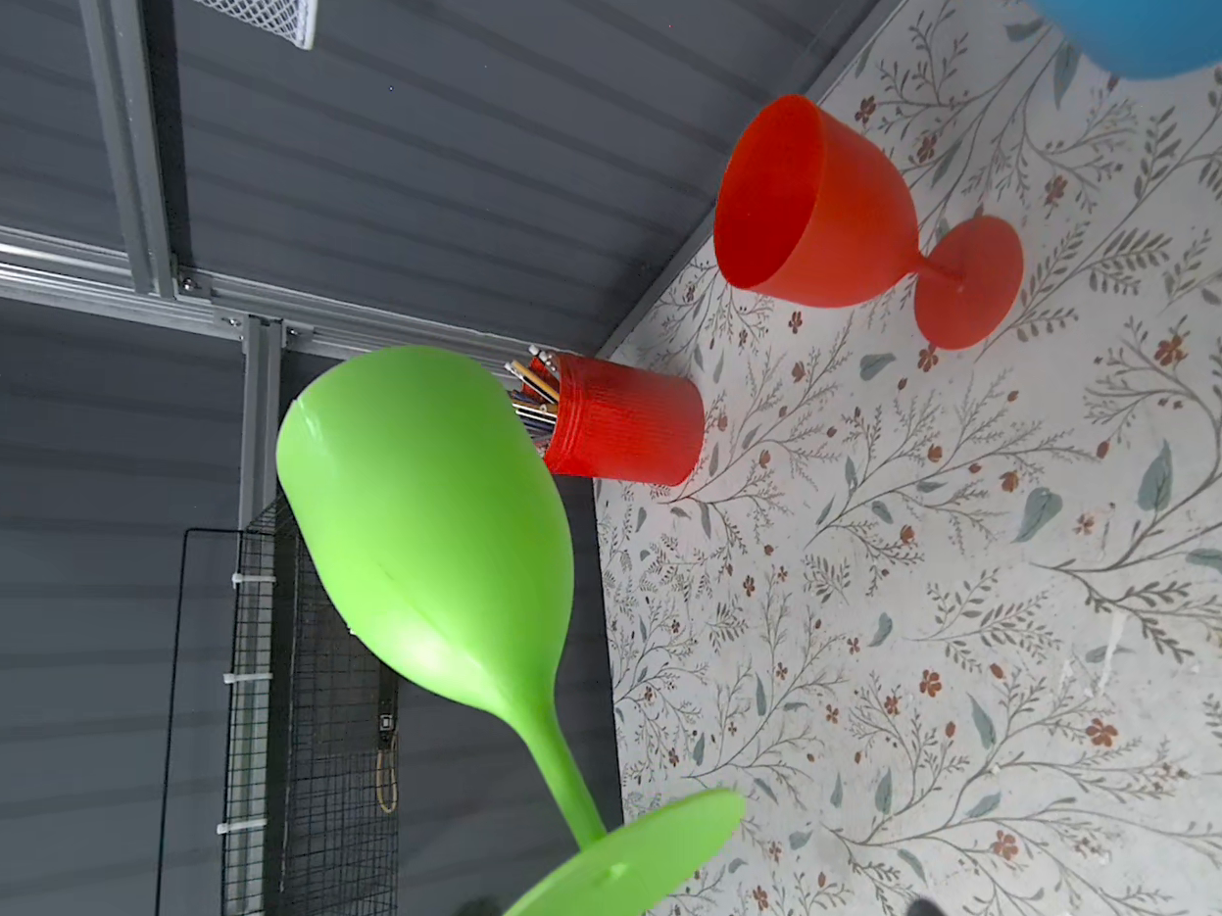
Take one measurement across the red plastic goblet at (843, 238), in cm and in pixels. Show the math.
Real size ≈ 18.5 cm
Edge pixels: (728, 166), (993, 331)
Apparent size = √((993 − 728)² + (331 − 166)²) = 312 px
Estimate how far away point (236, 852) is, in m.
0.585
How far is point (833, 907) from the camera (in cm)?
49.3
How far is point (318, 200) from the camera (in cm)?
61.4
